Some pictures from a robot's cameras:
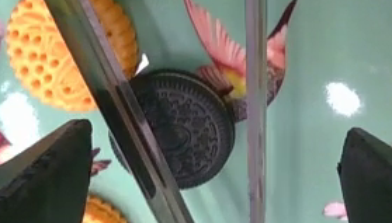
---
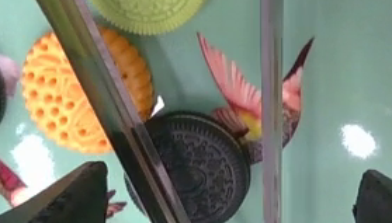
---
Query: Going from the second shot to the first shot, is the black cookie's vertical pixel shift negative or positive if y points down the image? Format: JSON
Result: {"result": "negative"}
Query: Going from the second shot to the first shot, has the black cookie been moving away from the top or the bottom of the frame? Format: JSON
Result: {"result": "the bottom"}
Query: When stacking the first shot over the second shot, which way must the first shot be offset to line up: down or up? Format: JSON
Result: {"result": "down"}
